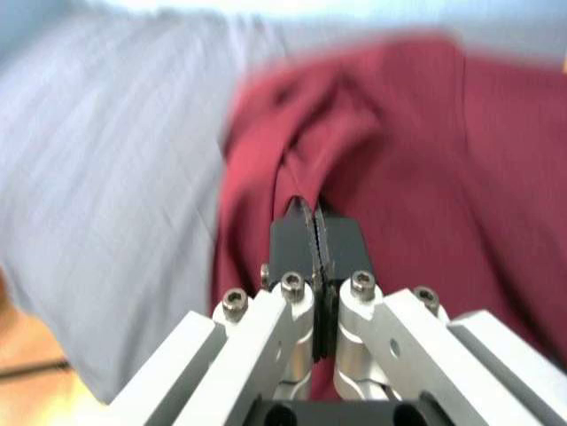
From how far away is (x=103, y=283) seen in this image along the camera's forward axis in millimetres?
406

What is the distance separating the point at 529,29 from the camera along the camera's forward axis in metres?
0.390

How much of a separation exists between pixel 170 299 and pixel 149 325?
0.034 metres

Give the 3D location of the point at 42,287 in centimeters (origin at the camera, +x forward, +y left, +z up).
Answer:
(45.7, 38.1, -8.8)

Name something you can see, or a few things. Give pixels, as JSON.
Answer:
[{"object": "red cloth", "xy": [442, 160]}]

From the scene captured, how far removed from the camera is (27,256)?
488 millimetres

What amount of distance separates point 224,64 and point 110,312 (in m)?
0.385

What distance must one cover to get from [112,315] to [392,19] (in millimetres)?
549

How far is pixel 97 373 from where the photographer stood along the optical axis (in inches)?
13.79

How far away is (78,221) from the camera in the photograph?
1.549 ft

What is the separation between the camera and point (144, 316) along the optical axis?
14.21 inches

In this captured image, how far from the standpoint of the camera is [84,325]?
0.390 metres

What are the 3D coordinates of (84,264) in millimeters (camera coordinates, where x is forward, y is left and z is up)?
(435, 298, -56)

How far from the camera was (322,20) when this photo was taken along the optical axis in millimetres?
554

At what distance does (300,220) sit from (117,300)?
35.9 cm
